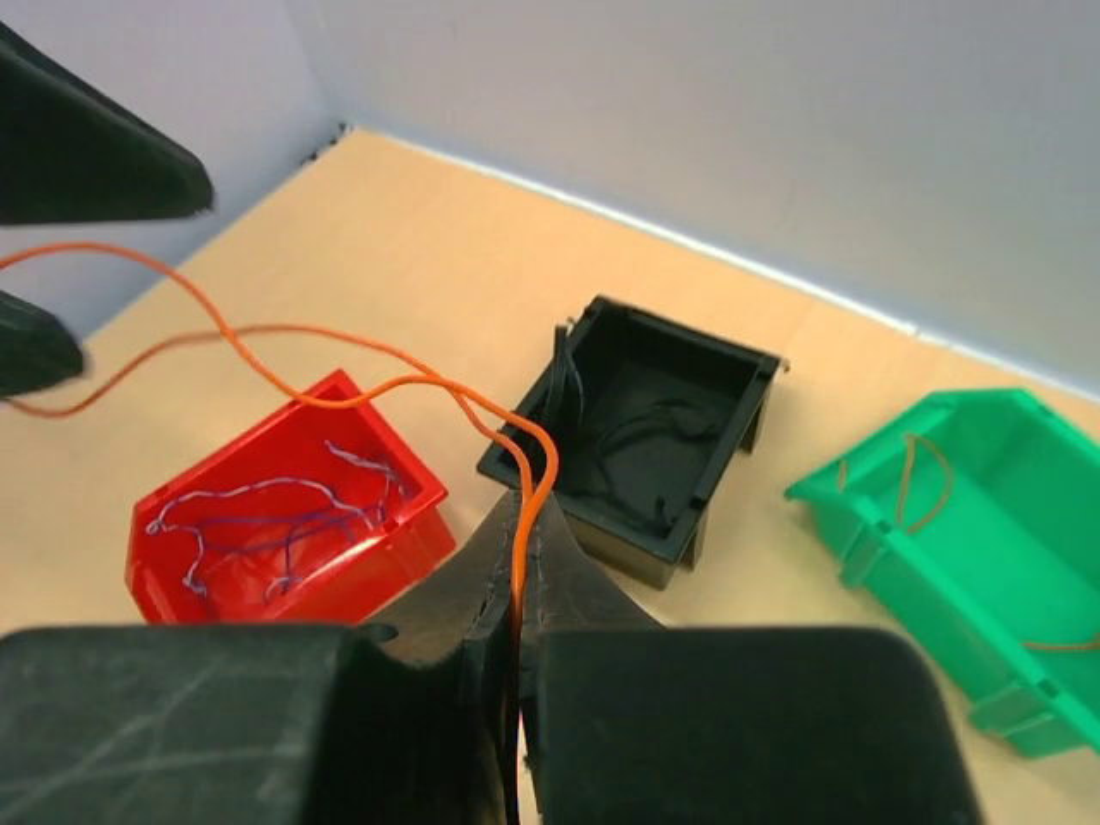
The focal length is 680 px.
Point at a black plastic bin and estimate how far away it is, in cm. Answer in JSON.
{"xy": [647, 403], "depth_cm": 47.0}
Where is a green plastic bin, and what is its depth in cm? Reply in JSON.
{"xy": [994, 580], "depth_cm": 37.6}
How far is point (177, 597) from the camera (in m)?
0.392
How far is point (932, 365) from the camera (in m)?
0.464
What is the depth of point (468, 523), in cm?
43.9
